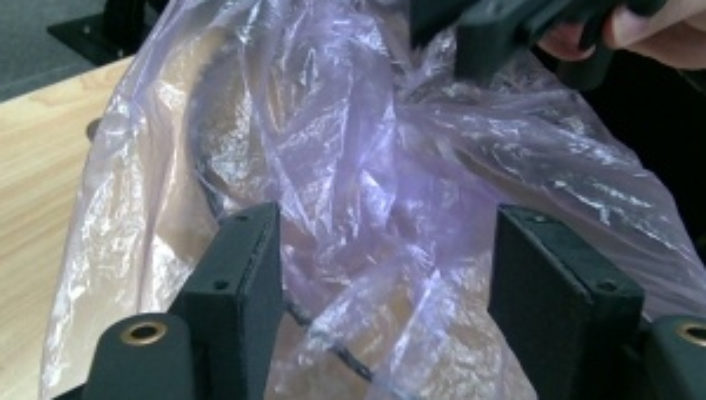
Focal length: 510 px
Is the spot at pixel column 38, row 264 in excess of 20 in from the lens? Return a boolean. false
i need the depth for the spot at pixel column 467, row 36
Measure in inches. Estimated at 6.2 in.
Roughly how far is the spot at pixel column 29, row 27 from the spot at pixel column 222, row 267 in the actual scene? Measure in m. My estimate is 1.820 m.
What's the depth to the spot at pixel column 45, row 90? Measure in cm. Around 48.7 cm.
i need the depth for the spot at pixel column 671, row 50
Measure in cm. 27.0 cm.
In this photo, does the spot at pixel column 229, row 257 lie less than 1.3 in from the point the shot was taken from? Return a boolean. false
